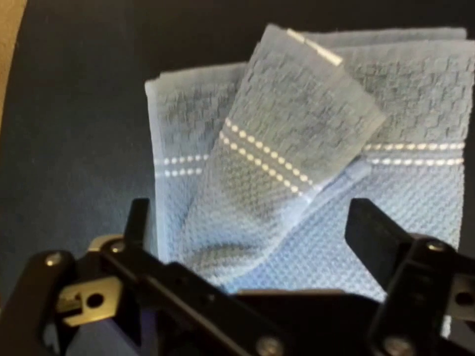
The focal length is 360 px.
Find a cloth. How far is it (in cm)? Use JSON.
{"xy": [253, 234], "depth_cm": 23.5}
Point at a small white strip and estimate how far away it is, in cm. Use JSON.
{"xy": [272, 154], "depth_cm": 21.6}
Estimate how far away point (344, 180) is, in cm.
22.2
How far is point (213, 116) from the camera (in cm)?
24.0
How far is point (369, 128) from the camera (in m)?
0.20
